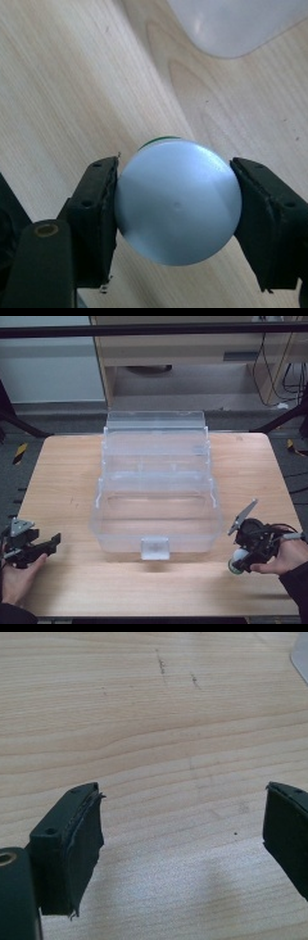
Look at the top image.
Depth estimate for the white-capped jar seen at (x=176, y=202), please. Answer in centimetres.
Close to 8.6 centimetres.
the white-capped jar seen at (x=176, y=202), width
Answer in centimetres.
Around 3.9 centimetres, I'd say.
